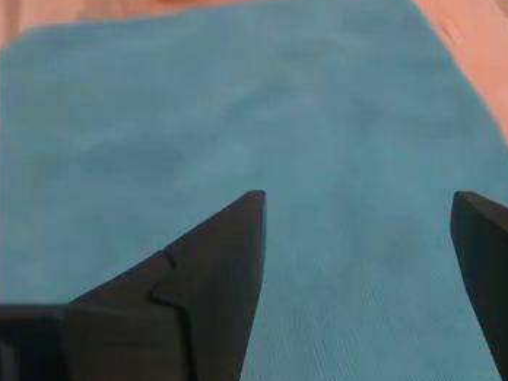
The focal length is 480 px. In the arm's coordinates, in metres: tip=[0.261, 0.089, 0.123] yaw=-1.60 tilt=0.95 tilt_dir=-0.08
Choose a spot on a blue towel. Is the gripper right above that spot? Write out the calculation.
Blue towel: at (299, 97)
Spot straight below the gripper: (315, 328)
Gap right in the image ≈ -0.010 m
Gap up in the image ≈ 0.140 m
Image right, in the arm's axes = (cos(yaw), sin(yaw)) = (cos(-1.60), sin(-1.60)) = (-0.029, -1.000)
Image up, in the arm's axes = (-sin(yaw), cos(yaw)) = (1.000, -0.029)
Move = gap right · image right + gap up · image up = -0.010 · (-0.029, -1.000) + 0.140 · (1.000, -0.029) = (0.140, 0.006) m
Target = tip + move = (0.261, 0.089) + (0.140, 0.006) = (0.401, 0.095) m
Distance to move = √(0.140² + 0.006²) = 0.140 m
Lined up (within 0.02 m)? 0.140 ≥ 0.02, so no
